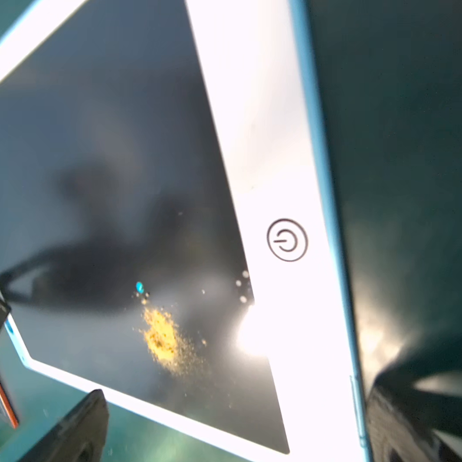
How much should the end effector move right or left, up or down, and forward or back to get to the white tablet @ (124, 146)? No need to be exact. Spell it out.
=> forty-one millimetres left; seventy millimetres up; fifty-four millimetres forward
